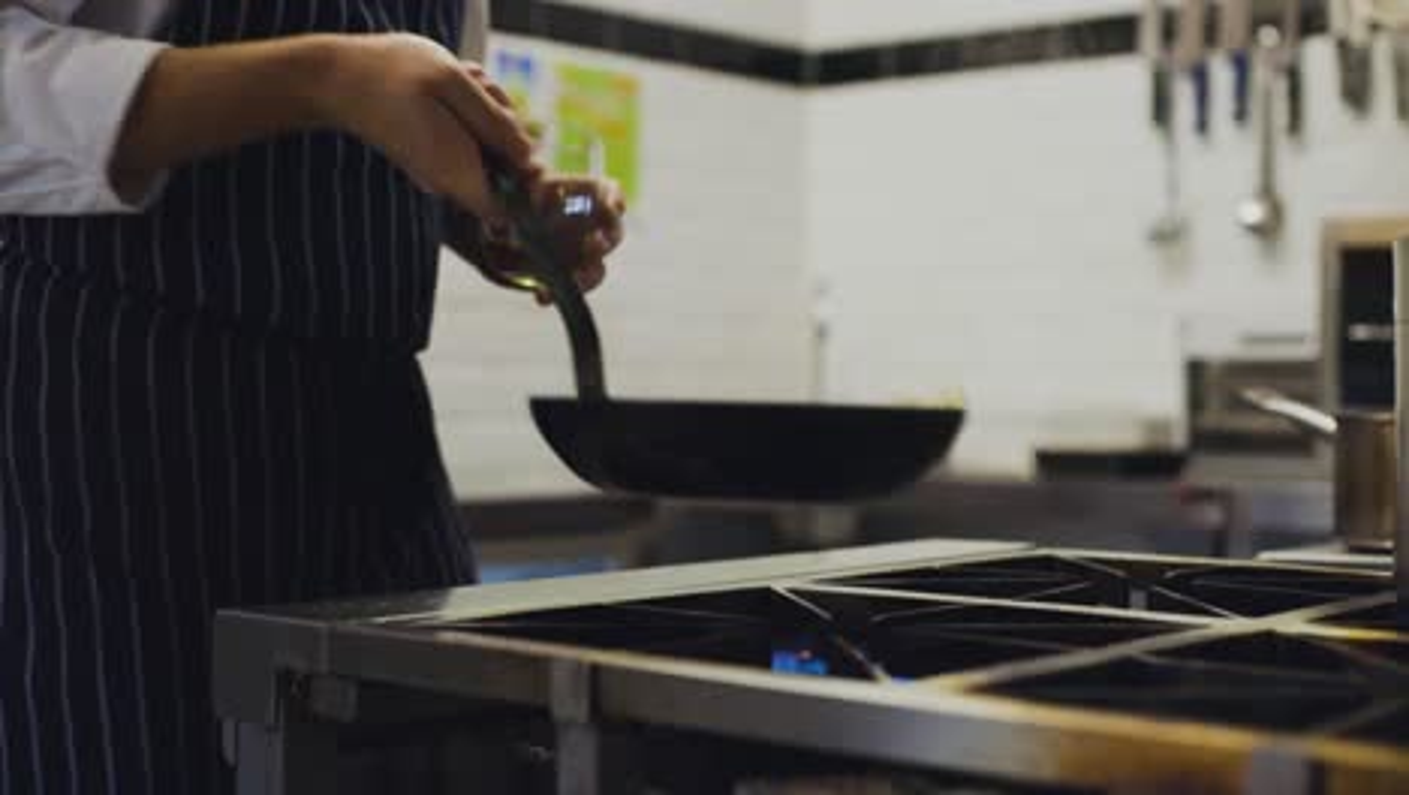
the black pan handle at pixel x=552, y=275 distance from viewpoint	195 centimeters
camera range to the metal ladle at pixel x=1265, y=197	455 centimeters
point x=1208, y=85 vs point x=143, y=395 depth delta	254 centimeters
viewer distance to point x=916, y=320	510 centimeters
